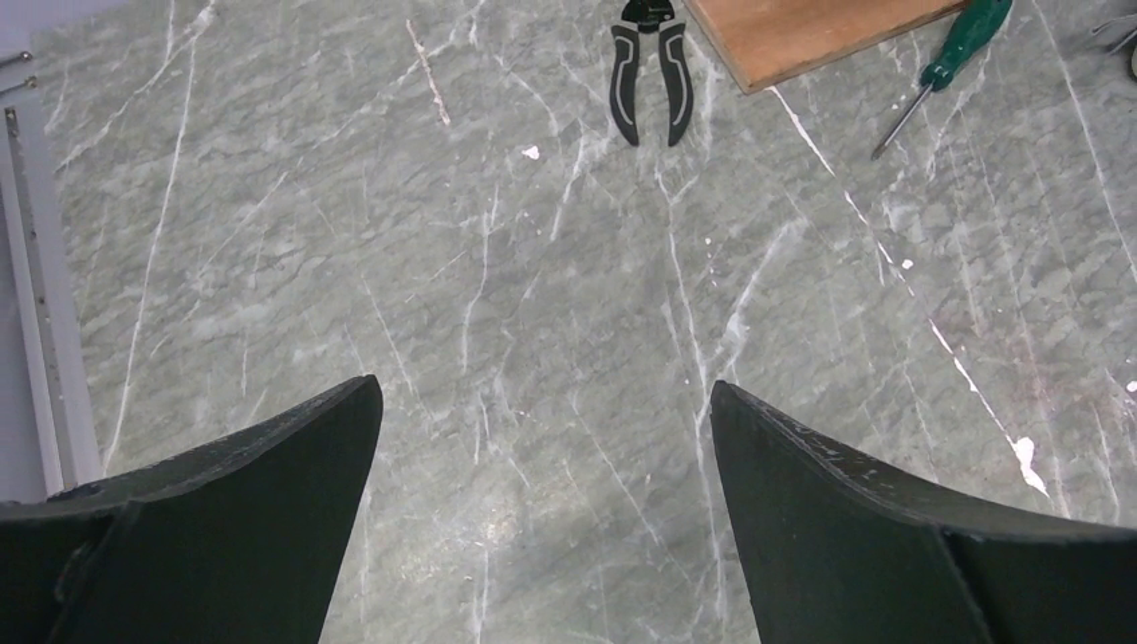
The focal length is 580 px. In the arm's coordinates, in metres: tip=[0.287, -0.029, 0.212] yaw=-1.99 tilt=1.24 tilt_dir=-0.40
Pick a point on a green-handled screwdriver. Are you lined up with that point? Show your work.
Green-handled screwdriver: pixel (964, 32)
Where the gripper would land if lowered straight down: (573, 475)
Offset right in the image ~ 0.270 m
Offset up in the image ~ 0.298 m
Image right, in the arm's axes = (cos(yaw), sin(yaw)) = (cos(-1.99), sin(-1.99)) = (-0.407, -0.913)
Image up, in the arm's axes = (-sin(yaw), cos(yaw)) = (0.913, -0.407)
Move = offset right * image right + offset up * image up = 0.270 * (-0.407, -0.913) + 0.298 * (0.913, -0.407) = (0.162, -0.368) m
Goal = tip + move = (0.287, -0.029) + (0.162, -0.368) = (0.449, -0.397) m
Length of the move = sqrt(0.162**2 + (-0.368)**2) = 0.402 m
Lined up (within 0.02 m)? 0.402 >= 0.02, so no
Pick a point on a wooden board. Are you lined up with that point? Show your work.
Wooden board: pixel (775, 36)
Where the gripper would land if lowered straight down: (573, 475)
Offset right in the image ~ 0.143 m
Offset up in the image ~ 0.305 m
Image right, in the arm's axes = (cos(yaw), sin(yaw)) = (cos(-1.99), sin(-1.99)) = (-0.407, -0.913)
Image up, in the arm's axes = (-sin(yaw), cos(yaw)) = (0.913, -0.407)
Move = offset right * image right + offset up * image up = 0.143 * (-0.407, -0.913) + 0.305 * (0.913, -0.407) = (0.220, -0.255) m
Goal = tip + move = (0.287, -0.029) + (0.220, -0.255) = (0.507, -0.284) m
Length of the move = sqrt(0.220**2 + (-0.255)**2) = 0.337 m
Lined up (within 0.02 m)? 0.337 >= 0.02, so no
